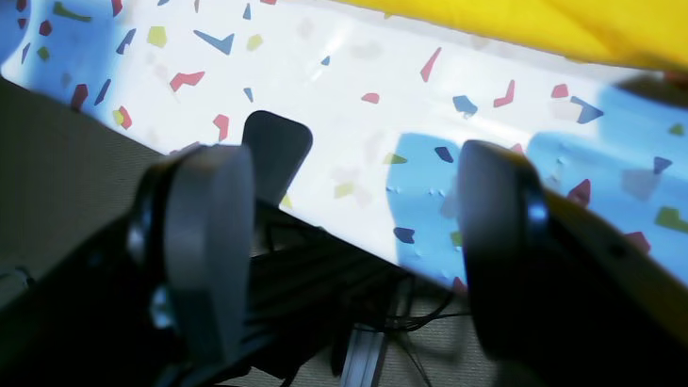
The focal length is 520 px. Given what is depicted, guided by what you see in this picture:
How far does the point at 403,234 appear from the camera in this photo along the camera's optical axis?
0.741 feet

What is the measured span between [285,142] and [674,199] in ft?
0.528

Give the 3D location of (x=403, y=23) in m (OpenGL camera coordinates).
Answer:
(0.026, 0.075, -0.226)

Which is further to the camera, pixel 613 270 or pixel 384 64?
pixel 384 64

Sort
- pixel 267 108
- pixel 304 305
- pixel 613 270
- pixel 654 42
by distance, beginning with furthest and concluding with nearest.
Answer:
1. pixel 304 305
2. pixel 267 108
3. pixel 654 42
4. pixel 613 270

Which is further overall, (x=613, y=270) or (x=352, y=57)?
(x=352, y=57)

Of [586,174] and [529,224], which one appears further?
[586,174]

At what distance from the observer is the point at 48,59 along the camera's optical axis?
300 millimetres

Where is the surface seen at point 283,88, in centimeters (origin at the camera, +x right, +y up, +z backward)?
(-2.9, 5.0, -24.6)

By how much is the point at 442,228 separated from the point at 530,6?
9.4 cm

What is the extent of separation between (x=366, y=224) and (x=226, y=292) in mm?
142

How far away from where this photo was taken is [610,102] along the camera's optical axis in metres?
0.196

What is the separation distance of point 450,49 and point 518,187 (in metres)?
0.150

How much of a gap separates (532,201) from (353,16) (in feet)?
0.575

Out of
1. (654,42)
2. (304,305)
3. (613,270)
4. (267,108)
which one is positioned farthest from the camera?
(304,305)

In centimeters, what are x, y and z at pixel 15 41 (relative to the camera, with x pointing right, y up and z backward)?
(-19.8, 9.1, -31.1)

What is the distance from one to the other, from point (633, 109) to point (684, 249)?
5.4cm

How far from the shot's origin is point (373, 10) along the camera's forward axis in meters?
0.229

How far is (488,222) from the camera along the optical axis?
93 millimetres

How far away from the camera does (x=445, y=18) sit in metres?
0.210

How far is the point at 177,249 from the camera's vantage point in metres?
0.079

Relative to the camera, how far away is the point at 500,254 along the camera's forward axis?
0.290 ft

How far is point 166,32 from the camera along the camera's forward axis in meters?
0.270
